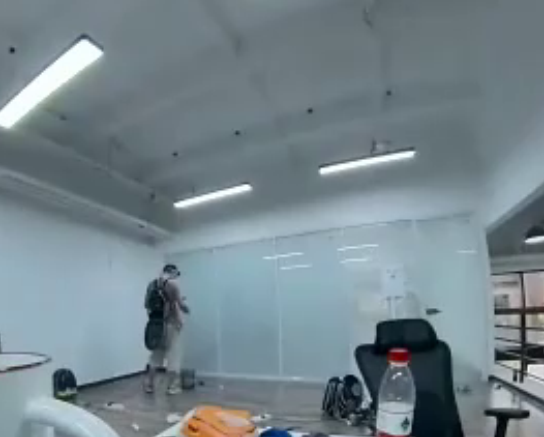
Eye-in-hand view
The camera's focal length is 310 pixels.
1. How far back from the lens is point (77, 23)?
(a) 249 centimetres
(b) 1859 centimetres
(c) 487 centimetres
(d) 951 centimetres
(a) 249 centimetres
2. How far from the camera would you say the bottle at (396, 402) is?
(a) 37 centimetres
(b) 53 centimetres
(b) 53 centimetres
3. Quick one: depth of point (261, 63)?
(a) 384 centimetres
(b) 673 centimetres
(a) 384 centimetres
4. Kindly provide the distance between the bottle at (396, 402) and point (54, 336).
(a) 896 centimetres
(b) 226 centimetres
(c) 114 centimetres
(d) 450 centimetres
(d) 450 centimetres
5. How distant is point (32, 179) from point (67, 328)?
(a) 229 centimetres
(b) 141 centimetres
(a) 229 centimetres
